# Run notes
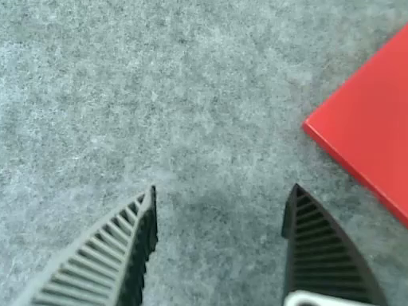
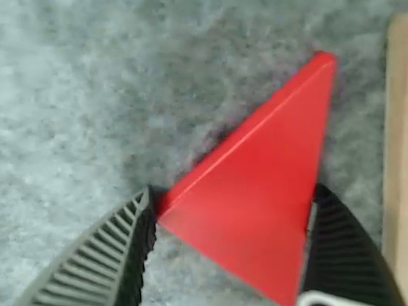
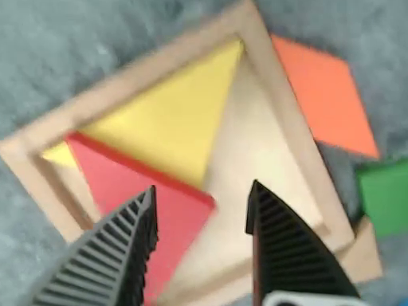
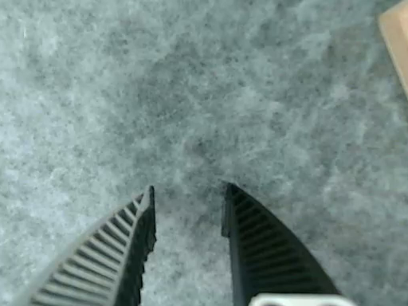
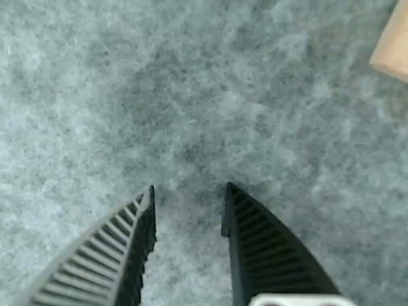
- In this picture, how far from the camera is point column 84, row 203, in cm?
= 12.3
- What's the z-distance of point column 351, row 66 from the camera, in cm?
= 11.1
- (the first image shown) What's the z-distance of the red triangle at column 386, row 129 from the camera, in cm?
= 14.7
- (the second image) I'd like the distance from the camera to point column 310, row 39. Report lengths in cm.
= 9.4
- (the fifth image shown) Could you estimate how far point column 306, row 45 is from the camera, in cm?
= 10.9
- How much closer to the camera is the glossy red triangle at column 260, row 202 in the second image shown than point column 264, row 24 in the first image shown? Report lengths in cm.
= 5.4
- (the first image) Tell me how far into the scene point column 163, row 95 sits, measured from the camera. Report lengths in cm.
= 16.1
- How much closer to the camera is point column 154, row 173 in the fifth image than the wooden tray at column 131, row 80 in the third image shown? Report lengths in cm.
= 2.5
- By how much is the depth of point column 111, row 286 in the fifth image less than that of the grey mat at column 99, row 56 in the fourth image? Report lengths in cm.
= 2.6
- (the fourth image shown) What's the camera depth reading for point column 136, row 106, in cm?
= 11.3
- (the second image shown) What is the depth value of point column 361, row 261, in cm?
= 8.9
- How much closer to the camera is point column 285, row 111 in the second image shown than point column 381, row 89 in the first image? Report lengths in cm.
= 5.4
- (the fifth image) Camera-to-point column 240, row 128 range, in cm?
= 11.6
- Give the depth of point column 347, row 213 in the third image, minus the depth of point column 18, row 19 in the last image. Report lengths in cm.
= 7.8
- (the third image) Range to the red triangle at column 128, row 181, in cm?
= 15.0
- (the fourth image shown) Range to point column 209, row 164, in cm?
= 11.9
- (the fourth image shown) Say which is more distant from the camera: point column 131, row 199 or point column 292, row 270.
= point column 131, row 199
